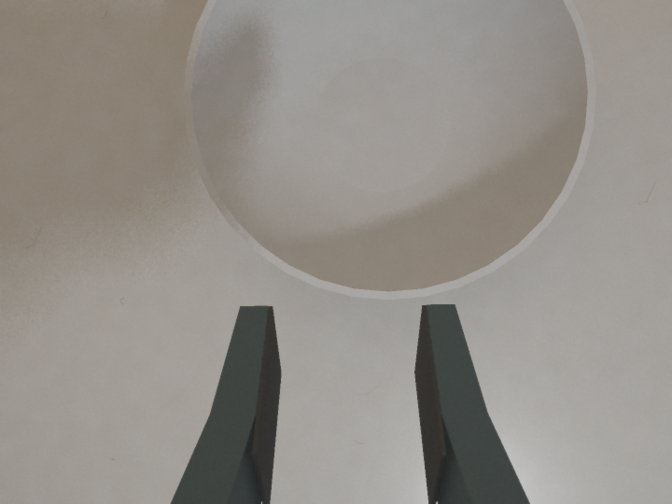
The gap from the gripper tips to the spot at x=577, y=236 is around 19.0 centimetres.
The estimated depth of the spot at x=309, y=108 from the camera is 27.5 centimetres.
Right now, the spot at x=388, y=262 is 13.2 centimetres from the gripper tips.
